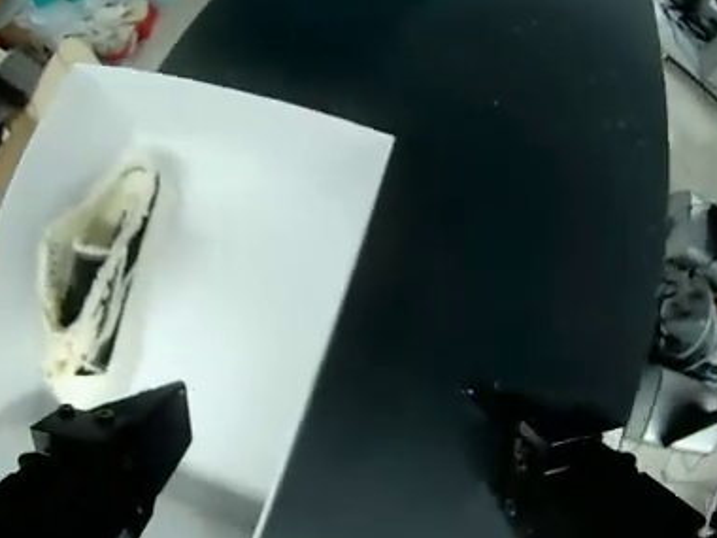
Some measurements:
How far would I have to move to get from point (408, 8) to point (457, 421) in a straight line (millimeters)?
507 mm.
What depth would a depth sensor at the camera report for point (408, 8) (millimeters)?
450 mm.
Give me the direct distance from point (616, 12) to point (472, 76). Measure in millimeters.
429 mm.
